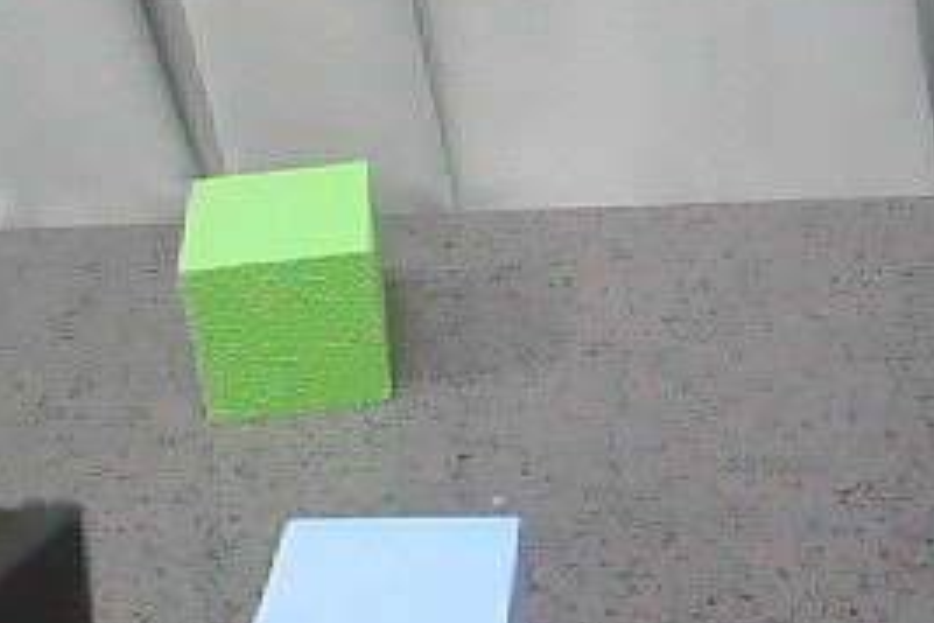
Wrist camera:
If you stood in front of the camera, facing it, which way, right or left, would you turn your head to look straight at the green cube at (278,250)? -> Right
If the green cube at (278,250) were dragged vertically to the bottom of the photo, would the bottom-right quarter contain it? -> No
